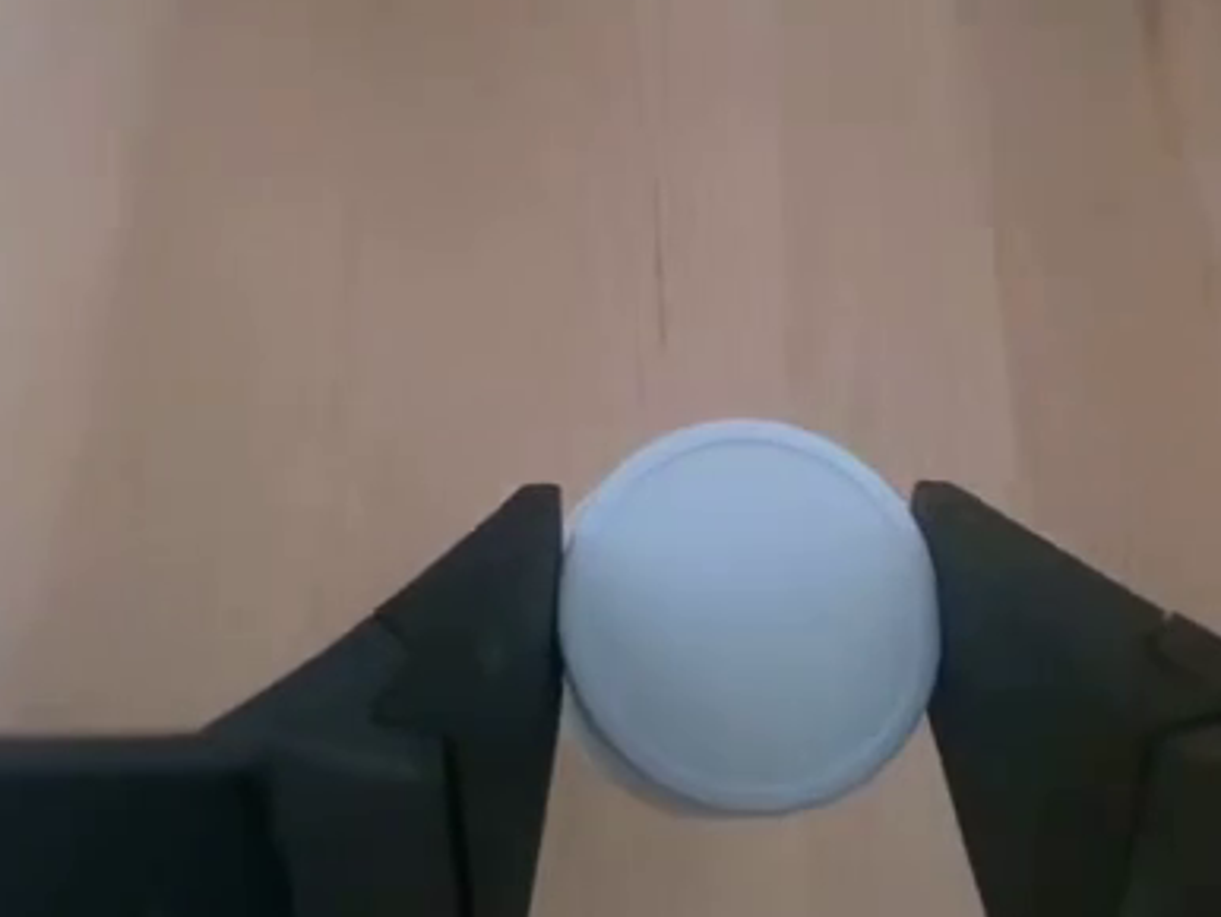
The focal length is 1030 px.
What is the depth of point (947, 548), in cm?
9.4
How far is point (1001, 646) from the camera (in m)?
0.081
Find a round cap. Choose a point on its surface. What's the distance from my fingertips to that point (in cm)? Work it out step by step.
Where the fingertips would meet: pixel (721, 569), depth ≈ 10.9 cm
Round cap: pixel (748, 577), depth ≈ 9.7 cm
Ahead = object depth - fingertip depth = 9.7 - 10.9 = -1.2 cm
Right of the fingertips ≈ 0.1 cm
Down from the fingertips ≈ -0.1 cm
Distance = √(ahead² + right² + down²) = √((-1.2)² + 0.1² + (-0.1)²) = 1.2 cm
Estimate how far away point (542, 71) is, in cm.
23.4
